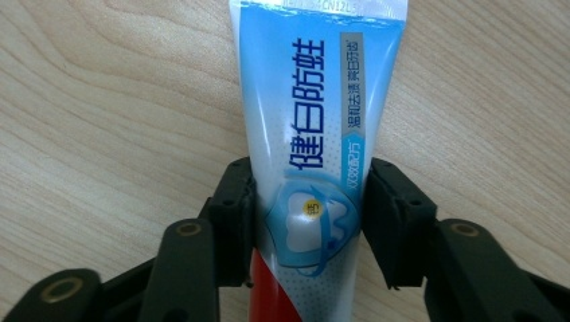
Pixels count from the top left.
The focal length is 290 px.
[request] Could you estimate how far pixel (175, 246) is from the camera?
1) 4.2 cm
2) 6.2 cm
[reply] 2
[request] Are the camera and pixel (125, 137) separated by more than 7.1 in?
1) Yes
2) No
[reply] 2
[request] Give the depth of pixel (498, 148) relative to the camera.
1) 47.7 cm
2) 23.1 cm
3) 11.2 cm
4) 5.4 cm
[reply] 3
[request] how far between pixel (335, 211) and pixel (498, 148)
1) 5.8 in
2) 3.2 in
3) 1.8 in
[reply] 2
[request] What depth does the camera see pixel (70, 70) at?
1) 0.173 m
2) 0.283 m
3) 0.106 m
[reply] 3
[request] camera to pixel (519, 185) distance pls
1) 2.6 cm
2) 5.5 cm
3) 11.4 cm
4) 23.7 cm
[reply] 3
